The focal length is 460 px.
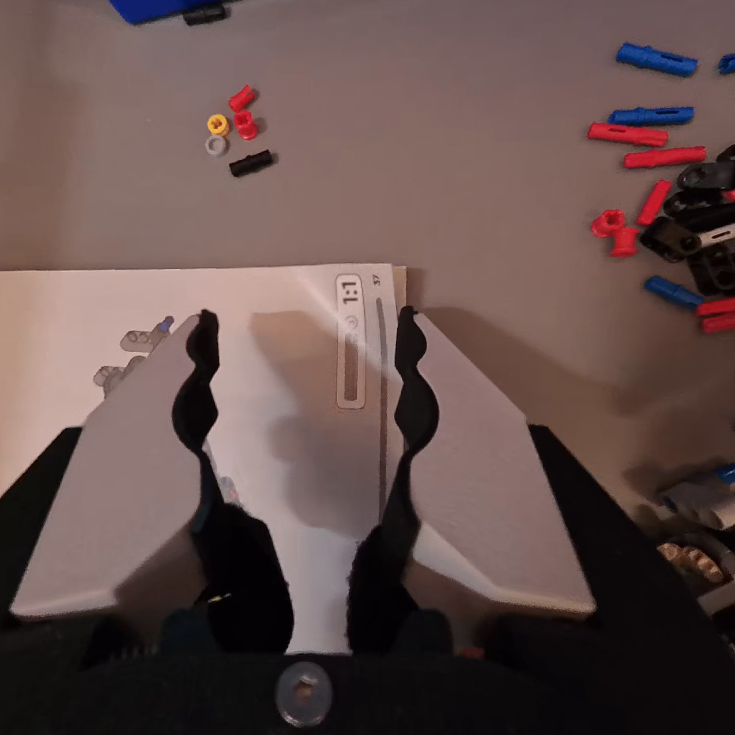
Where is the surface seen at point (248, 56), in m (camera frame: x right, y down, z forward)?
(-0.049, -0.123, 0.177)

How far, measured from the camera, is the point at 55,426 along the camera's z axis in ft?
0.533

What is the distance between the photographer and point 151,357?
106mm

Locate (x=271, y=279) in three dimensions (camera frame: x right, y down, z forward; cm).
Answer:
(-3.7, -3.3, 16.7)

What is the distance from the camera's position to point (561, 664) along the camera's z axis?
0.194 ft

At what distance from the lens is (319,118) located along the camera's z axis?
0.175 m

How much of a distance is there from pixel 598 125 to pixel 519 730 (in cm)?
17.8

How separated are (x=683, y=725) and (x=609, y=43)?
0.200 meters

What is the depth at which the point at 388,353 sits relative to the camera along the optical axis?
0.538 ft

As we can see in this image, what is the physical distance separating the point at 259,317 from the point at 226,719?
0.134 m

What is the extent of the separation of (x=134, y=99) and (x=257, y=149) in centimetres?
5.7

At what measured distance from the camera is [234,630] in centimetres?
15.3

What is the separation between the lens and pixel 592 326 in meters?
0.167

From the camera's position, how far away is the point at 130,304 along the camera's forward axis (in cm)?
16.7

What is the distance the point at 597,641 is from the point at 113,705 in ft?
0.188

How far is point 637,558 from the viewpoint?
74mm

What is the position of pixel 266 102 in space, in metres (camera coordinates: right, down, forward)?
(-0.041, -0.103, 0.176)
